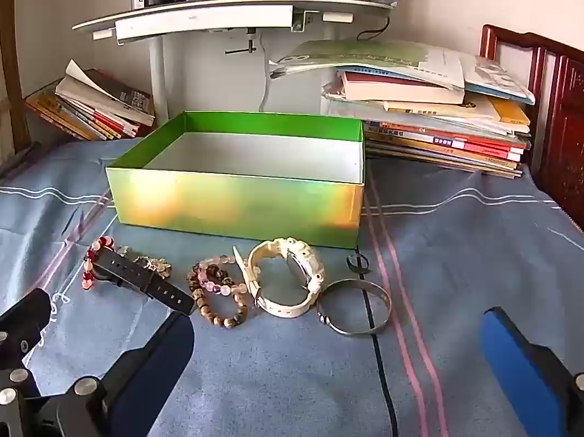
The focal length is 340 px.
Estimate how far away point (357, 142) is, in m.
0.481
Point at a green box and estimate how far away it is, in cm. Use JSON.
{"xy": [288, 159], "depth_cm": 49.1}
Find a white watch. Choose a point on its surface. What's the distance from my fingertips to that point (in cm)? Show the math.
Where the fingertips would meet: at (340, 308), depth ≈ 12.9 cm
White watch: at (304, 256), depth ≈ 26.4 cm
Ahead = object depth − fingertip depth = 26.4 − 12.9 = 13.5 cm
Right of the fingertips ≈ -2.7 cm
Down from the fingertips ≈ -0.4 cm
Total distance = √(ahead² + right² + down²) = √(13.5² + (-2.7)² + (-0.4)²) = 13.8 cm
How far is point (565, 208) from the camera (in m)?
0.795
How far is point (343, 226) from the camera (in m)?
0.321
